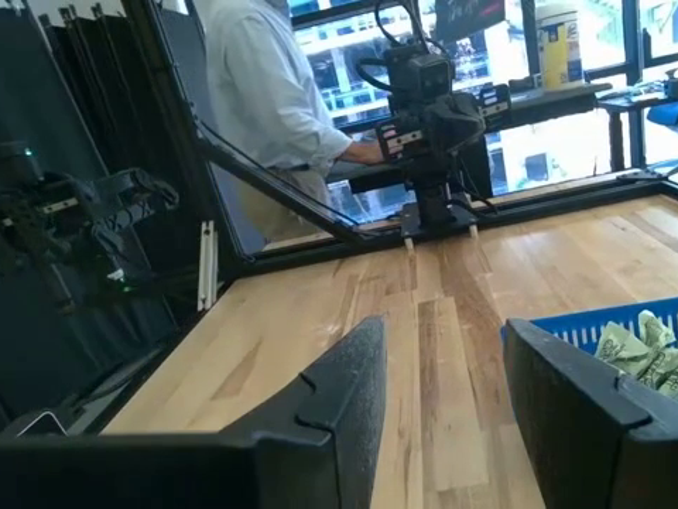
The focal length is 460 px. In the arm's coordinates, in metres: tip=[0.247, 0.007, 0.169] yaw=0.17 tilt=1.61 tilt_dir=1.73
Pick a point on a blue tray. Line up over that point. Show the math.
Blue tray: at (671, 358)
Going straight down, the gripper lands: below the picture
Error right in the picture ≈ 0.130 m
Error up in the picture ≈ 0.158 m
Picture right, in the arm's axes = (cos(yaw), sin(yaw)) = (cos(0.17), sin(0.17)) = (0.986, 0.169)
Picture up, in the arm's axes = (-sin(yaw), cos(yaw)) = (-0.169, 0.986)
Move = error right × picture right + error up × picture up = 0.130 × (0.986, 0.169) + 0.158 × (-0.169, 0.986) = (0.101, 0.178) m
New position = tip + move = (0.247, 0.007) + (0.101, 0.178) = (0.348, 0.185) m
Distance to move = √(0.101² + 0.178²) = 0.205 m
Already lined up (within 0.02 m)? 0.205 ≥ 0.02, so no
